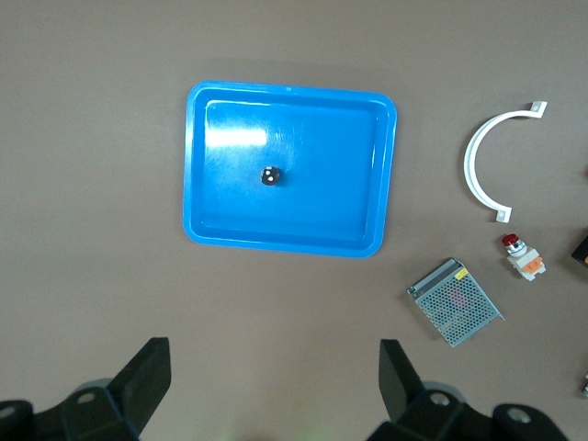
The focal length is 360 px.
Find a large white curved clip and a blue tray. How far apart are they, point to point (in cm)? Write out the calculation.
Large white curved clip: at (537, 107), depth ≈ 56.1 cm
Blue tray: at (325, 140), depth ≈ 59.3 cm
Offset in the image plane ≈ 33.8 cm
Depth offset = 59.3 - 56.1 = 3.2 cm
Straight-line distance = sqrt(offset in the image plane^2 + depth offset^2) = sqrt(33.8^2 + 3.2^2) = 34.0 cm
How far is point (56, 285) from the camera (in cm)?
64.4
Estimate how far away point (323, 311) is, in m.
0.639
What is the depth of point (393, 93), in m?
0.579
